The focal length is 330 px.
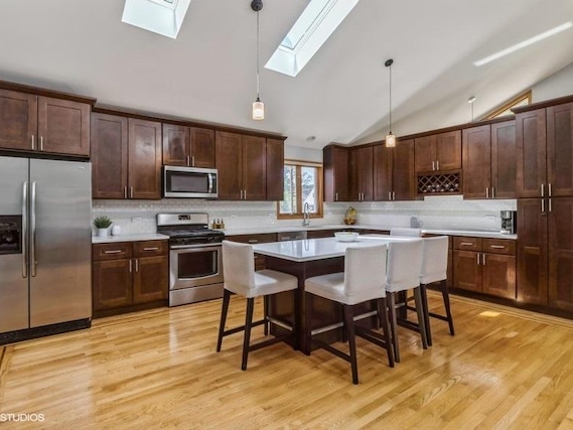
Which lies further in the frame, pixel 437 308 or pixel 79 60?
pixel 437 308

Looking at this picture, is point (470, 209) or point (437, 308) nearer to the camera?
point (437, 308)

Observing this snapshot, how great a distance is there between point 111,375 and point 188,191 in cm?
260

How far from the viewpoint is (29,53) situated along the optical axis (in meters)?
3.19

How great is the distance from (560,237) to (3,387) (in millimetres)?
5306

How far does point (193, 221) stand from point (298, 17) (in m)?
2.98

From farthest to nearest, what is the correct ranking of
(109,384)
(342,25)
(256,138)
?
1. (256,138)
2. (342,25)
3. (109,384)

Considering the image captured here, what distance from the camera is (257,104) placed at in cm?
271

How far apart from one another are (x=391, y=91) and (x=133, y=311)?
4.70 metres

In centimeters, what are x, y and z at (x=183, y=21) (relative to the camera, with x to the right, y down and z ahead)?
(-102, -192, 330)

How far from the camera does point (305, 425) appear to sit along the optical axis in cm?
192

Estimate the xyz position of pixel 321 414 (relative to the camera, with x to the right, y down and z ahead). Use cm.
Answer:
(21, 120, 202)

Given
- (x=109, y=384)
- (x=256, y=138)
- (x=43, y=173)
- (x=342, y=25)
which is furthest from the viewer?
(x=256, y=138)

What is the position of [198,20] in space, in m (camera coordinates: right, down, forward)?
(-0.88, -1.94, 3.32)

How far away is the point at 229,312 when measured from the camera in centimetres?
396

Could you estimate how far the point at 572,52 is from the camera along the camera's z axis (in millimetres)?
4646

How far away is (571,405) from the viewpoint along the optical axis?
6.99 ft

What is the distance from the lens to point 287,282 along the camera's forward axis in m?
2.76

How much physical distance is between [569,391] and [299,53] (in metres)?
4.20

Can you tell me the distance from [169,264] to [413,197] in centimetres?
400

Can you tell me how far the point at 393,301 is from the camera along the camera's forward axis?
2.73 metres

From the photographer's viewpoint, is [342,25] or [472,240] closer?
[342,25]

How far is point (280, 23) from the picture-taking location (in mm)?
3548
